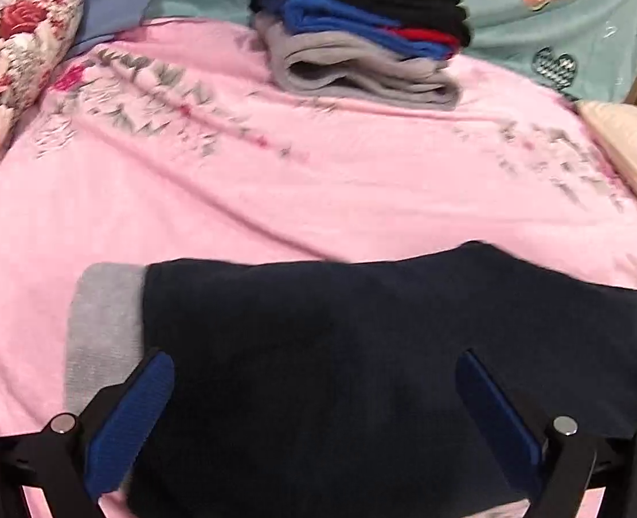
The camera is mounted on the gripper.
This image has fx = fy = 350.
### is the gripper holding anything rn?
No, the jaws are open and don't appear to be gripping anything.

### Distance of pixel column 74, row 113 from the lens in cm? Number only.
28.5

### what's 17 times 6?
17 times 6 is 102.

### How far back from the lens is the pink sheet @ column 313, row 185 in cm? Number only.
28.9

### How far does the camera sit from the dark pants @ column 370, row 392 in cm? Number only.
16.1

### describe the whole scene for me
A two-fingered gripper with blue pads is over a dark garment with a grey band at its left end, spread on pink floral fabric. Behind it is a stack of folded clothes in grey, blue, black and red. Teal fabric with a dark heart design is at the back, and a red rose print is in the top left corner.

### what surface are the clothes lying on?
pink floral fabric, like a bedsheet

